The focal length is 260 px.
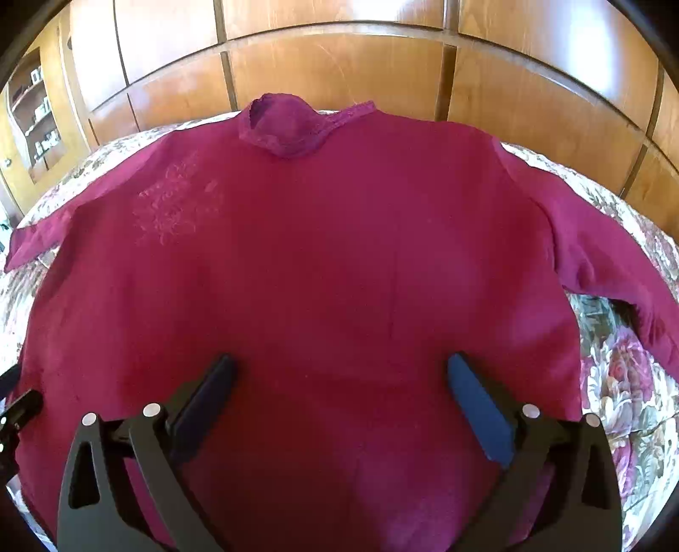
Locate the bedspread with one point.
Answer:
[628, 382]

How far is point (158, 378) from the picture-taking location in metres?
0.095

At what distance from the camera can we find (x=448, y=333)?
105mm

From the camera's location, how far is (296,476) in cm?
7.5

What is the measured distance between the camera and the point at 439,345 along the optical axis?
103 mm

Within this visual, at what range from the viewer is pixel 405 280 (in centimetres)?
12.0

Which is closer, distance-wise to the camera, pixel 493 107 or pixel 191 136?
pixel 191 136

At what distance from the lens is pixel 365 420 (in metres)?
0.087

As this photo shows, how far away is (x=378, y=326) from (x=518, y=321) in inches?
2.74

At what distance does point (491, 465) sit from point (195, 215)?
21.5 centimetres

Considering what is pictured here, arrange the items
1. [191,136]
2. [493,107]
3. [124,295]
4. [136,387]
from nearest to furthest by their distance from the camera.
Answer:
[136,387] → [124,295] → [191,136] → [493,107]

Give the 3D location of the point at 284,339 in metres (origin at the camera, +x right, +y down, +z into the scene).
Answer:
(-0.023, 0.023, 0.107)

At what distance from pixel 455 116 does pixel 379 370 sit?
41.9 centimetres

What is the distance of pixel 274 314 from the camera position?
114 mm

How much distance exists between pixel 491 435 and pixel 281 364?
8.3 cm

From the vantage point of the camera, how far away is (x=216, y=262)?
13.2 cm

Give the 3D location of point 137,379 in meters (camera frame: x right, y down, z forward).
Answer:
(-0.099, 0.047, 0.094)

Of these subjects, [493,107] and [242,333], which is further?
[493,107]
